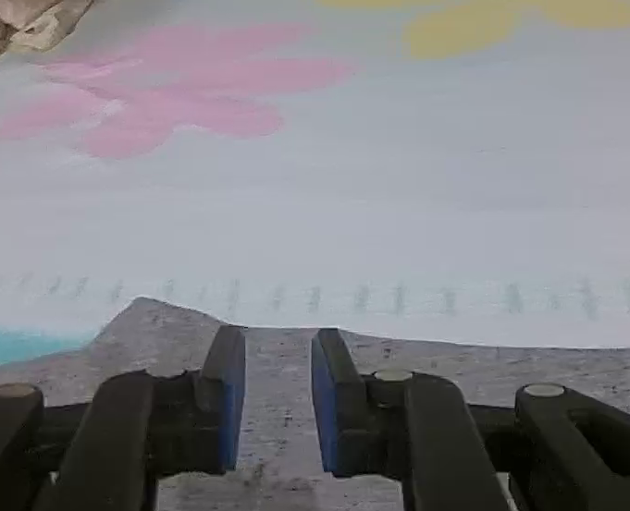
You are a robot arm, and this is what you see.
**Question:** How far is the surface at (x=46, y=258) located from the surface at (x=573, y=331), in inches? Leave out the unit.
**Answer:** 11.5

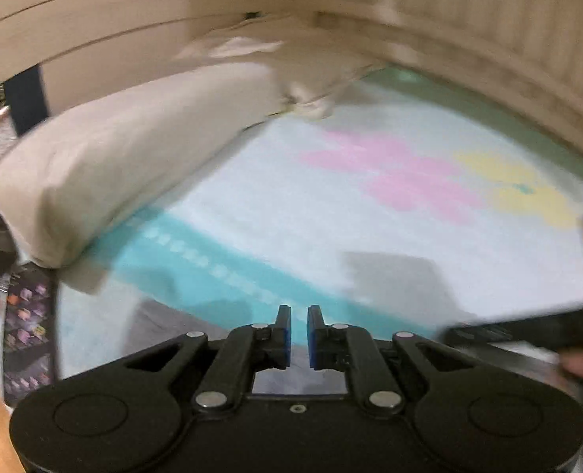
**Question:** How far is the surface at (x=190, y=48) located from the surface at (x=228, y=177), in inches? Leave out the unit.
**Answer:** 19.9

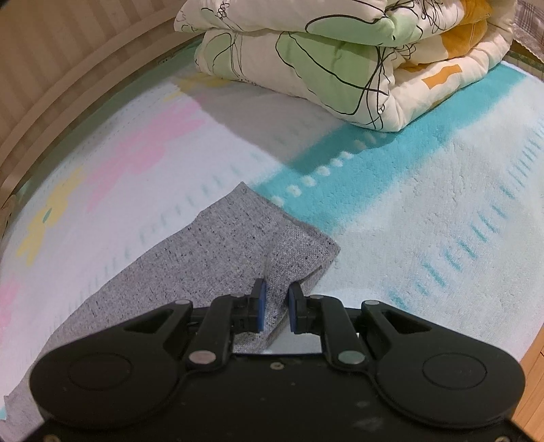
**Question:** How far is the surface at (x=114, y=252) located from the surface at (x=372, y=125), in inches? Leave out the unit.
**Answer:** 12.7

